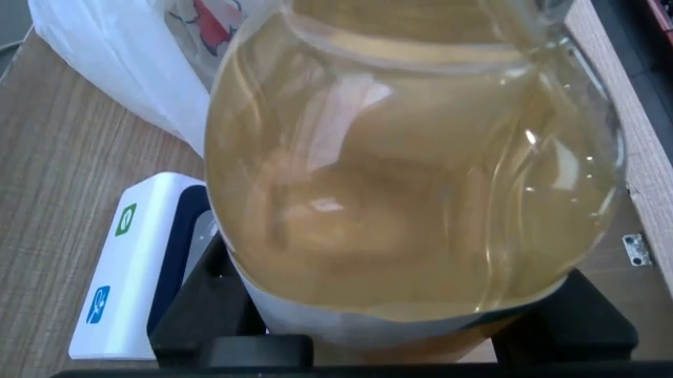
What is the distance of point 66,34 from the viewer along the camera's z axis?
20.1 centimetres

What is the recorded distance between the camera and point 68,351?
181 millimetres

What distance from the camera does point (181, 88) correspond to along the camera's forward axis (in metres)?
0.207

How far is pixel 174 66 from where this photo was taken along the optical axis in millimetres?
201

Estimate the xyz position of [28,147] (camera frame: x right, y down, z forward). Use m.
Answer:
(-0.168, -0.022, 0.185)

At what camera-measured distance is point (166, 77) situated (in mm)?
202

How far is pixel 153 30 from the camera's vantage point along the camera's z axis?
19.2 cm

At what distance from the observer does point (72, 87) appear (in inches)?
8.23

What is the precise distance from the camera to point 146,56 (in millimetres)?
195

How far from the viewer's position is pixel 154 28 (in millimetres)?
191

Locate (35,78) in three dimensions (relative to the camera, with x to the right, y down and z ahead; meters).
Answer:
(-0.175, -0.064, 0.196)

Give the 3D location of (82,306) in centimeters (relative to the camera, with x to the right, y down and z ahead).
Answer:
(-14.2, 6.6, 19.0)
